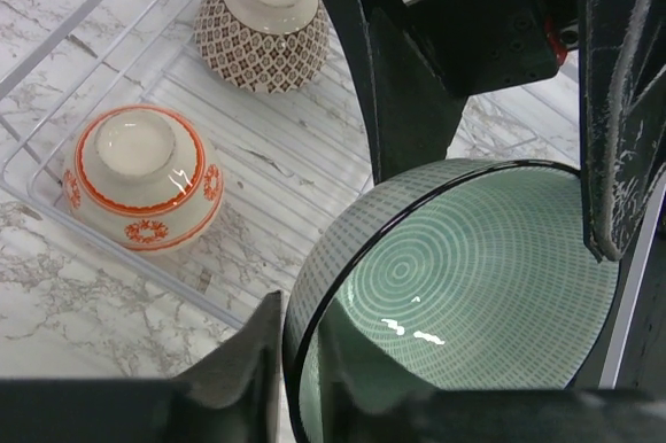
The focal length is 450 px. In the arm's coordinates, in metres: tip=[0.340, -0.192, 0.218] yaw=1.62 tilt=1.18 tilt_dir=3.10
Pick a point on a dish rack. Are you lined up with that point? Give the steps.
Dish rack: pixel (292, 150)
Spot straight below the gripper: (300, 300)
Error right in the image ≈ 0.034 m
Error up in the image ≈ 0.166 m
Image right, in the arm's axes = (cos(yaw), sin(yaw)) = (cos(1.62), sin(1.62)) = (-0.049, 0.999)
Image up, in the arm's axes = (-sin(yaw), cos(yaw)) = (-0.999, -0.049)
Move = error right × image right + error up × image up = 0.034 × (-0.049, 0.999) + 0.166 × (-0.999, -0.049) = (-0.168, 0.026) m
Goal = tip + move = (0.340, -0.192) + (-0.168, 0.026) = (0.172, -0.166) m
Length of the move = √((-0.168)² + 0.026²) = 0.170 m
Lined up (within 0.02 m)? 0.170 ≥ 0.02, so no
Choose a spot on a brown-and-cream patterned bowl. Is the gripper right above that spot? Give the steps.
Brown-and-cream patterned bowl: pixel (261, 25)
Spot straight below the gripper: (300, 300)
Error right in the image ≈ -0.003 m
Error up in the image ≈ 0.224 m
Image right, in the arm's axes = (cos(yaw), sin(yaw)) = (cos(1.62), sin(1.62)) = (-0.049, 0.999)
Image up, in the arm's axes = (-sin(yaw), cos(yaw)) = (-0.999, -0.049)
Move = error right × image right + error up × image up = -0.003 × (-0.049, 0.999) + 0.224 × (-0.999, -0.049) = (-0.224, -0.014) m
Goal = tip + move = (0.340, -0.192) + (-0.224, -0.014) = (0.116, -0.206) m
Length of the move = √((-0.224)² + (-0.014)²) = 0.224 m
Lined up (within 0.02 m)? 0.224 ≥ 0.02, so no
